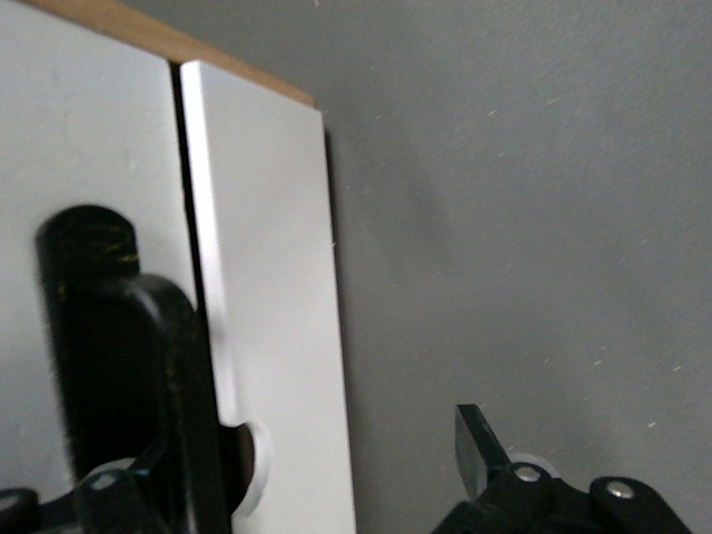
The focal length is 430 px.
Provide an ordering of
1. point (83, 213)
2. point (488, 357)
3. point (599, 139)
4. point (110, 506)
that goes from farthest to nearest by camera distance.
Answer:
point (488, 357), point (599, 139), point (83, 213), point (110, 506)

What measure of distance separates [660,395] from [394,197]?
17.3 centimetres

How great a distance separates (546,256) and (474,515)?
0.561 ft

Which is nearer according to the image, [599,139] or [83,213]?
[83,213]

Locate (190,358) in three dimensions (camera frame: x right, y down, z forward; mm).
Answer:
(-48, 25, 123)

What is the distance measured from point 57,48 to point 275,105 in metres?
0.101

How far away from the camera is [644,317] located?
0.700 feet

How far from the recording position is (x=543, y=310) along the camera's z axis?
23.1 cm

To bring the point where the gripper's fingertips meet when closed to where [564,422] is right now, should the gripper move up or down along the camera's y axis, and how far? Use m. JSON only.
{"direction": "down", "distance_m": 0.020}

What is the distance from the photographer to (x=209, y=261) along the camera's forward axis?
16.3 cm

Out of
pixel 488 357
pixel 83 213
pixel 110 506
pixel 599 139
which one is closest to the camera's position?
pixel 110 506

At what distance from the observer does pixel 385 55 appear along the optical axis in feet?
0.795

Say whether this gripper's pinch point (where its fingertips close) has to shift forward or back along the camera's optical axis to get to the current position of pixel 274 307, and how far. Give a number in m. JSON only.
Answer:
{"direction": "forward", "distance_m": 0.032}

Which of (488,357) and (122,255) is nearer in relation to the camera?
(122,255)

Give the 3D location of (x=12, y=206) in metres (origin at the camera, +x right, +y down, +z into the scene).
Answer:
(-0.087, -0.016, 0.107)

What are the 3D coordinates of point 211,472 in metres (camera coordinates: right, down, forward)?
(-0.046, 0.062, 0.133)

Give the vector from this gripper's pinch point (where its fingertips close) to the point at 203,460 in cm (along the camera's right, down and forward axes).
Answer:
(-3.7, -0.6, -3.5)

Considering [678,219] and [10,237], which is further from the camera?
[678,219]

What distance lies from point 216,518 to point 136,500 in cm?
4.9

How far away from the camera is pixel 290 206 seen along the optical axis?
8.47 inches

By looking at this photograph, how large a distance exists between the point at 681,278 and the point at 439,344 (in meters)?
0.124

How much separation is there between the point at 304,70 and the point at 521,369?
21.7 centimetres

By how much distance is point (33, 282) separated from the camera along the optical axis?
111 millimetres

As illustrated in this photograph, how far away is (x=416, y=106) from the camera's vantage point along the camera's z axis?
9.45 inches

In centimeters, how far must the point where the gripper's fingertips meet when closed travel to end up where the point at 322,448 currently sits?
8.1

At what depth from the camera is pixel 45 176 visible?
114 mm

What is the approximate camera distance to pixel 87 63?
12.5 centimetres
